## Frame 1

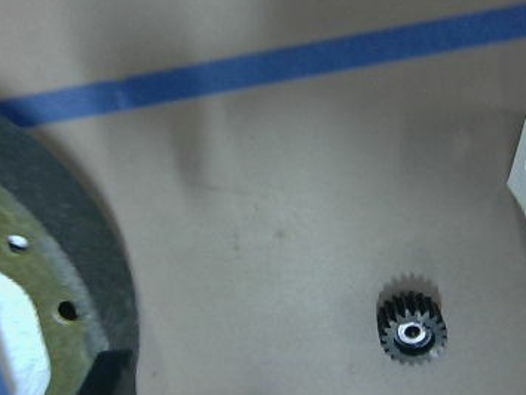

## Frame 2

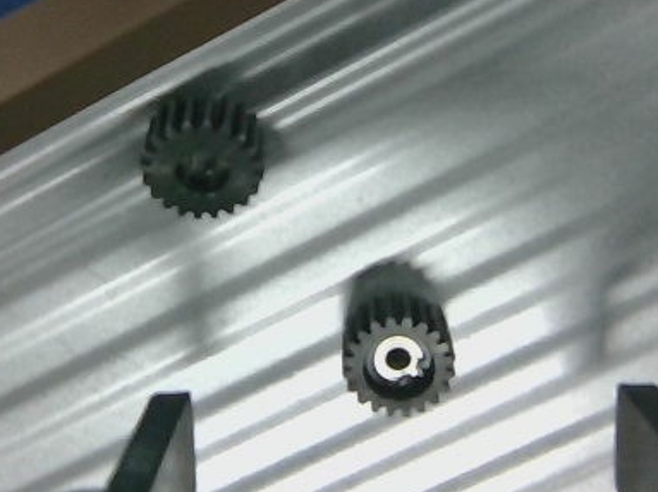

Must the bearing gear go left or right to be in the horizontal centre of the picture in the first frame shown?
left

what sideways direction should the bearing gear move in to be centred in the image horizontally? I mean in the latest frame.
right

